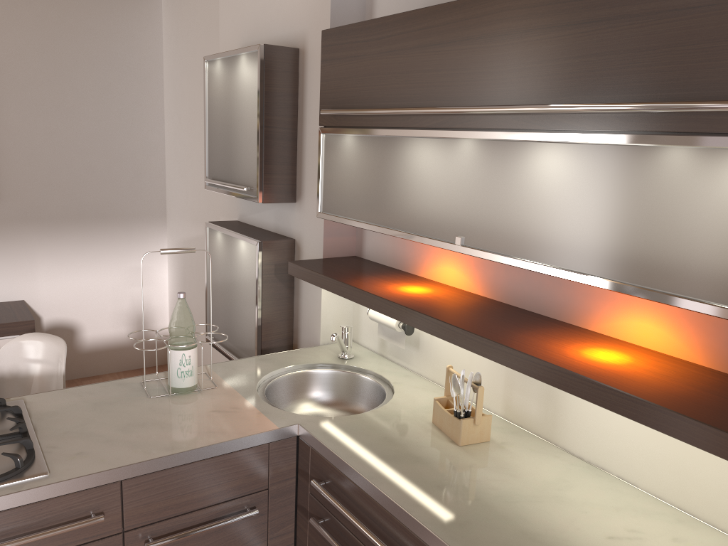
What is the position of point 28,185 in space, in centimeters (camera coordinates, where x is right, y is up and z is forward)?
(-212, 55, 398)

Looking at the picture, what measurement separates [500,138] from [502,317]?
0.52 meters

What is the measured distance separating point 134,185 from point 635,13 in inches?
151

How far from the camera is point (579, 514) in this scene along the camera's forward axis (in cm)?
143

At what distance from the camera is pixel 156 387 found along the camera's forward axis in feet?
6.66

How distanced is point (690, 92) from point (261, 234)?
1.90 meters

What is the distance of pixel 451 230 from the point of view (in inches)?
62.3

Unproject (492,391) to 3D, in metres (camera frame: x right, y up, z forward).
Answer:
(0.40, -0.36, 1.94)

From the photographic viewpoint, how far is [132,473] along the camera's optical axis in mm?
1560

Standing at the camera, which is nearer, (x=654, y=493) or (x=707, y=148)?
(x=707, y=148)

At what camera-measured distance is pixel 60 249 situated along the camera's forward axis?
4153 mm

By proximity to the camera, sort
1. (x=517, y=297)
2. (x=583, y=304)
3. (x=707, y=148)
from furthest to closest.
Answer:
(x=517, y=297) > (x=583, y=304) > (x=707, y=148)

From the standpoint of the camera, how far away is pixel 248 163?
2.55m

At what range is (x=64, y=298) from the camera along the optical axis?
423 centimetres

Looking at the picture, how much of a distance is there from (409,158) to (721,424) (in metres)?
0.97

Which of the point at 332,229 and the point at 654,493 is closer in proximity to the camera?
the point at 654,493

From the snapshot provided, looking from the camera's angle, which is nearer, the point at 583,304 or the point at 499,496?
the point at 499,496

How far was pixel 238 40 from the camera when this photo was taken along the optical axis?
9.53ft

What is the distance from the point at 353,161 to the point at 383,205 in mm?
200

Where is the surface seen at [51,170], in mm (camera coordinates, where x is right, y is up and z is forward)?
(-2000, 653, 4036)

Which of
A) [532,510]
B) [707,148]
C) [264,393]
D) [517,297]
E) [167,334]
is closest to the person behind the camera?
[707,148]

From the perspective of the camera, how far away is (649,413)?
1181 millimetres

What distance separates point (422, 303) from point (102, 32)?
3322 millimetres
